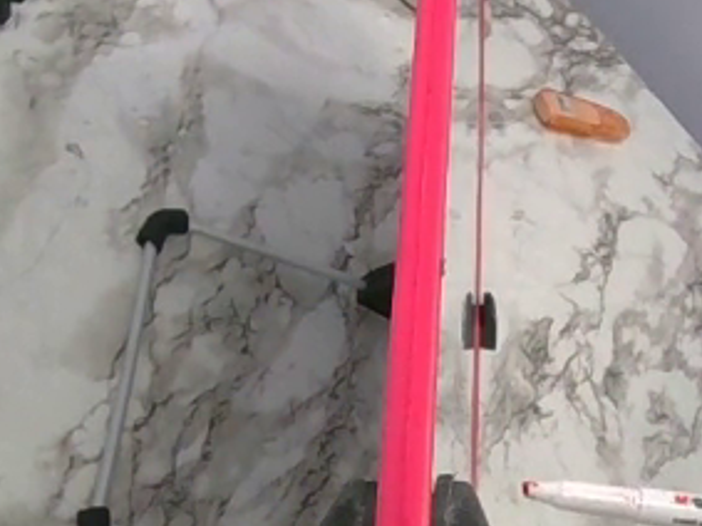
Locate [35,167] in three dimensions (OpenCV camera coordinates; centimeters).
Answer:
(-12.1, -3.6, 44.1)

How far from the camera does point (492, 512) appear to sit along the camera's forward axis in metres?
0.477

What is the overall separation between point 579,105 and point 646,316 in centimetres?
15.4

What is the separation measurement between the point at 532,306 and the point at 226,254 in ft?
0.606

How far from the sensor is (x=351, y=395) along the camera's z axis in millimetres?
469

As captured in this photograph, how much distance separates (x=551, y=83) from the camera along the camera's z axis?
720mm

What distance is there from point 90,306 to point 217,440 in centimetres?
6.9

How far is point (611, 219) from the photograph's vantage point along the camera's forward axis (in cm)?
67.1

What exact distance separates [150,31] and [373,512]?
1.412 ft

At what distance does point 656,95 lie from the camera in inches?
32.94

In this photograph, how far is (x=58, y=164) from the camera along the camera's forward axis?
1.470 ft

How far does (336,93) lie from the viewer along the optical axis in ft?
1.889

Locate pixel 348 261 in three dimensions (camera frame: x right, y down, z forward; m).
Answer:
(0.000, 0.000, 0.513)

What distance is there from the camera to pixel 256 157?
0.517m

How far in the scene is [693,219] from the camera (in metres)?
0.733

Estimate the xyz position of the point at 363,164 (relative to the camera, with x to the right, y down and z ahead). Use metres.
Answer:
(0.008, -0.049, 0.560)
